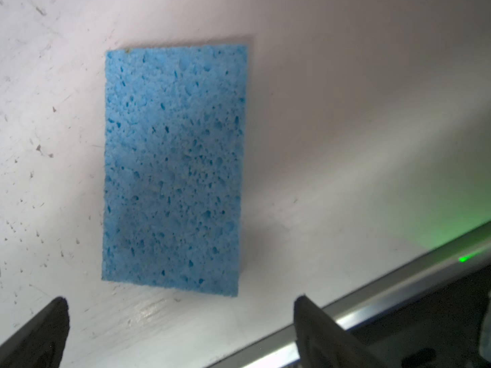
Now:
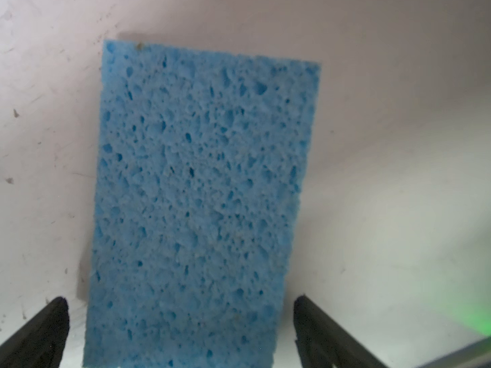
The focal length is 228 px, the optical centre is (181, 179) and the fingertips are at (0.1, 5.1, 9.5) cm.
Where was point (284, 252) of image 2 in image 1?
[236, 180]
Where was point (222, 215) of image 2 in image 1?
[190, 157]
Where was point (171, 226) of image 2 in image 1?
[156, 169]
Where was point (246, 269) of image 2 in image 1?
[211, 195]
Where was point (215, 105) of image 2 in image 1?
[178, 82]
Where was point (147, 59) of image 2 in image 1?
[133, 59]
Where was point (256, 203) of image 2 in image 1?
[213, 146]
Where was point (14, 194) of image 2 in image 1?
[53, 165]
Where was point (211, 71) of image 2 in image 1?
[174, 61]
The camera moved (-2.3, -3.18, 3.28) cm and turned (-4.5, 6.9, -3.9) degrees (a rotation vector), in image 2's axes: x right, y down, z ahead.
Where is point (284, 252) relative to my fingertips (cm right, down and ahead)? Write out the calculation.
In image 1: (236, 180)
Lens distortion: small
Corrected for the turn = (236, 180) rotated by (4.5, -6.9, 3.9) degrees = (208, 165)
Disparity in y = 165 - 252 = -87 px
Pixels from centre = 165 - 179 = -14 px
Depth = (focal length · move down - pixels from centre · move ahead) / disparity = (228 · (-3.18) - (-14) · 3.28) / (-87) = (-725.04 - (-45.92)) / (-87) = -679.12 / (-87) = 7.8 cm
Right of the camera ≈ 3.5 cm
Down from the camera ≈ 2.3 cm
From the fingertips = (right, down, depth) - fingertips = (3.5, 2.3, 7.8) - (0.1, 5.1, 9.5) = (3.4, -2.8, -1.7) cm
Between the fingers? no
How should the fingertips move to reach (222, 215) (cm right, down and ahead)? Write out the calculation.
In image 1: (190, 157)
Lens distortion: small
Corrected for the turn = (190, 157) rotated by (4.5, -6.9, 3.9) degrees = (165, 138)
Disparity in y = 138 - 215 = -77 px
Pixels from centre = 138 - 179 = -41 px
Depth = (focal length · move down - pixels from centre · move ahead) / disparity = (228 · (-3.18) - (-41) · 3.28) / (-77) = (-725.04 - (-134.48)) / (-77) = -590.56 / (-77) = 7.7 cm
Right of the camera = (x - centre x) · depth / focal length = (222 - 181) · 7.7 / 228 = 1.4 cm
Down from the camera = (y - centre y) · depth / focal length = (215 - 179) · 7.7 / 228 = 1.2 cm
From the fingertips = (right, down, depth) - fingertips = (1.4, 1.2, 7.7) - (0.1, 5.1, 9.5) = (1.3, -3.9, -1.8) cm
Between the fingers? no
